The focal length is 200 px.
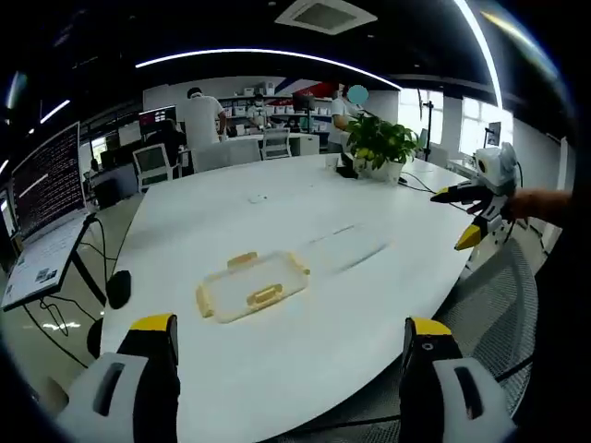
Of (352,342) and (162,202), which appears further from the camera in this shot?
(162,202)

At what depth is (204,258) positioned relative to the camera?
38.7 centimetres

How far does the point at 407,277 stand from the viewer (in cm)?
33.1

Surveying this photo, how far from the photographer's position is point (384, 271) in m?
0.349

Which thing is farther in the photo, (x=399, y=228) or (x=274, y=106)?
(x=274, y=106)

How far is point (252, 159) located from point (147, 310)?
1.122 m

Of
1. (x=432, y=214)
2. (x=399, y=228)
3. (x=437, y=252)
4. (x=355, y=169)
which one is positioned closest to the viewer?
(x=437, y=252)

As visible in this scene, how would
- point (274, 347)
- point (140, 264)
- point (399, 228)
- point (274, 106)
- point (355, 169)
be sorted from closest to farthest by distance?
point (274, 347), point (140, 264), point (399, 228), point (355, 169), point (274, 106)

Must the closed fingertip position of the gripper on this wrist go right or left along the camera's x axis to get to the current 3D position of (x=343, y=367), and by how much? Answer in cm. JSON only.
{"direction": "right", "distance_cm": 6.7}

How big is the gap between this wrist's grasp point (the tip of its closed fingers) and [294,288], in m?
0.204

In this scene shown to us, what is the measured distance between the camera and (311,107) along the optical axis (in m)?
4.056

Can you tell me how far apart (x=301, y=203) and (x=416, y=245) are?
36.8 cm

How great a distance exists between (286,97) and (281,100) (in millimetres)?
188

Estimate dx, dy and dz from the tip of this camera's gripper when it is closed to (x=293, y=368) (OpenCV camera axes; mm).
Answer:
(3, 128, 78)

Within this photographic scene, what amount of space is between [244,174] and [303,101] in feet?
13.470

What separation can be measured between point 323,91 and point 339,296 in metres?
6.989

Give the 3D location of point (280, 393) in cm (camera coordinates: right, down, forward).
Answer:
(-1.5, 19.7, 17.1)

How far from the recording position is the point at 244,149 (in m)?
1.169

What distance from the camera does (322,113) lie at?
512.4 cm

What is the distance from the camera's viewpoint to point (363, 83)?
16.608 feet

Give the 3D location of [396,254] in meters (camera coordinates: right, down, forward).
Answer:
(0.233, 0.058, 0.394)

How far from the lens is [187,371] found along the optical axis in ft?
0.595

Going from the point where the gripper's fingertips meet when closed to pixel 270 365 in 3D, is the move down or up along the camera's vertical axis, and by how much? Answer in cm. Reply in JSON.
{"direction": "down", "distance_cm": 12.5}

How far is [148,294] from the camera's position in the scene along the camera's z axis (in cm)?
28.6

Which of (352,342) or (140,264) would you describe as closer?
(352,342)

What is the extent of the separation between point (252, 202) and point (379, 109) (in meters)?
7.042

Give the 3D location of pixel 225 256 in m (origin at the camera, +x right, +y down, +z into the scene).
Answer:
(-0.142, 0.059, 0.397)
